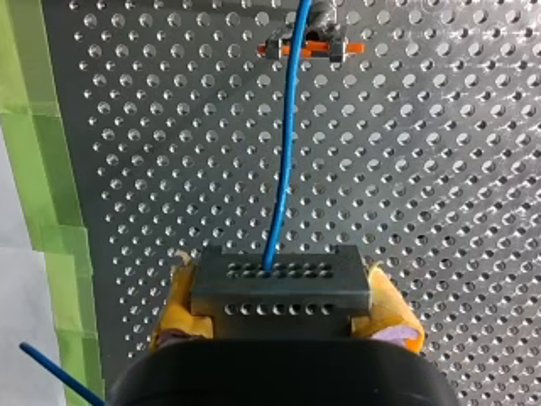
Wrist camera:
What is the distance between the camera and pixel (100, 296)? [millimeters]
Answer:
449 mm.
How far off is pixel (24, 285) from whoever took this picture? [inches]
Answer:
17.9 in.
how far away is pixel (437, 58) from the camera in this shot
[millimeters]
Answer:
341 mm.
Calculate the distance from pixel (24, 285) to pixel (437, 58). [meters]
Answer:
0.388 m.
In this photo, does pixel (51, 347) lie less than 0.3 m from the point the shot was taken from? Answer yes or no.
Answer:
No.
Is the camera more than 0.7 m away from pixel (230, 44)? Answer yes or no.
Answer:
No.
